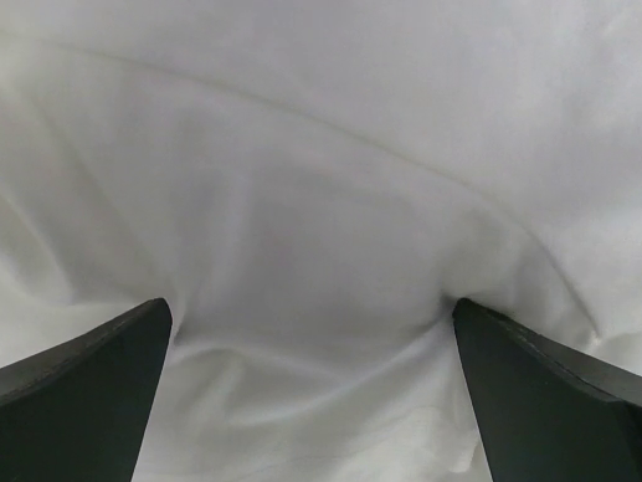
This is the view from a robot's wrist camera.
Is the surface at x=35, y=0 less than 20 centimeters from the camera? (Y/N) Y
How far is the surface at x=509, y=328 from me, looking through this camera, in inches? Somewhere near 4.5 inches.
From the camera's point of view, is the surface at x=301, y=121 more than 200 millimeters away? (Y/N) N
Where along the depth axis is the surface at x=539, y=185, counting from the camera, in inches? The surface at x=539, y=185 sits about 4.6 inches away.
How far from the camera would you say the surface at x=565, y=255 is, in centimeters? Roughly 12.0 centimeters.
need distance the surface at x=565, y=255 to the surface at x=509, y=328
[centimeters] Somewhere around 2.4 centimeters.
